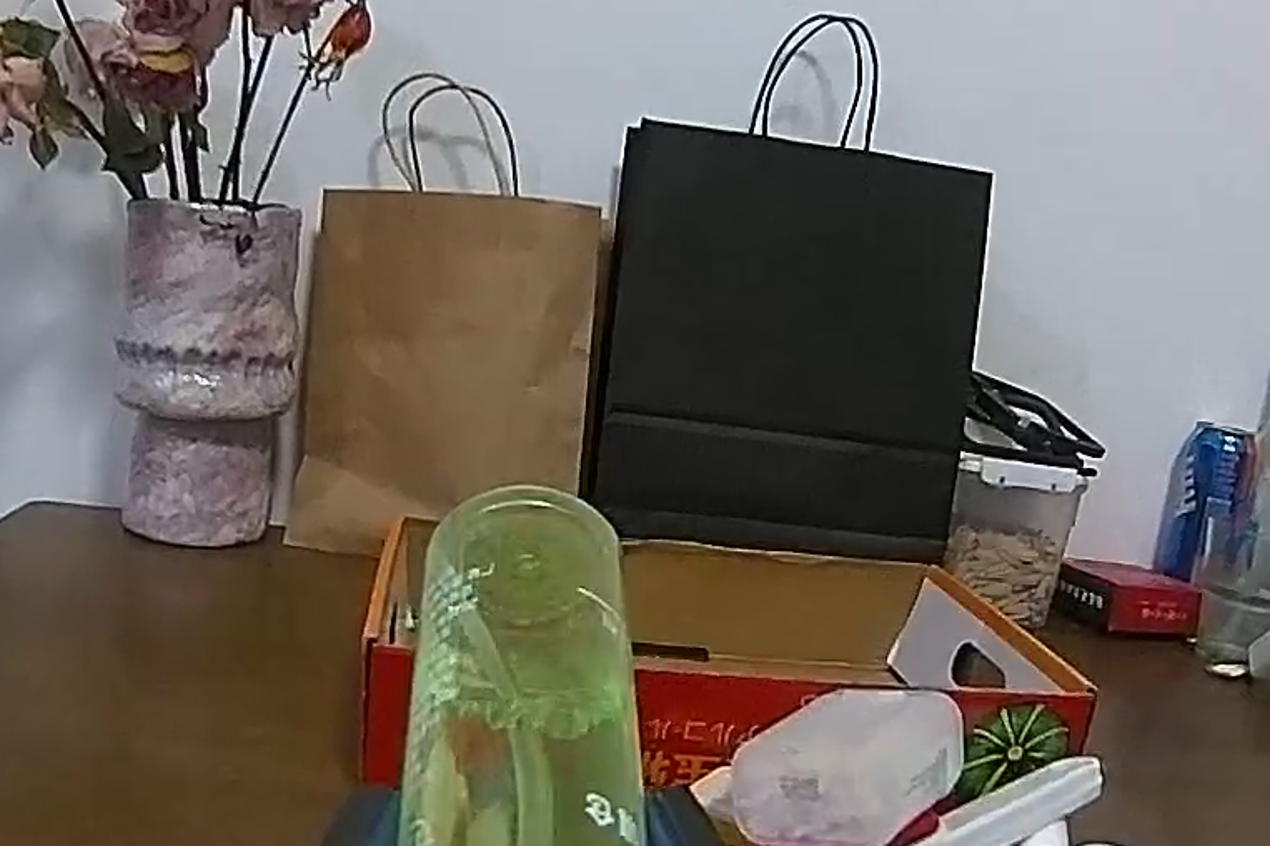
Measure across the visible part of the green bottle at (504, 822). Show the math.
Physical size ≈ 2.7 cm
Endpoints: (401, 822), (641, 822)
Size in pixels = 641 − 401 = 240 px
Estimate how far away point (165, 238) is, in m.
0.792
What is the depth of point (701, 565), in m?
0.726
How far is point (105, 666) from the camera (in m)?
0.616
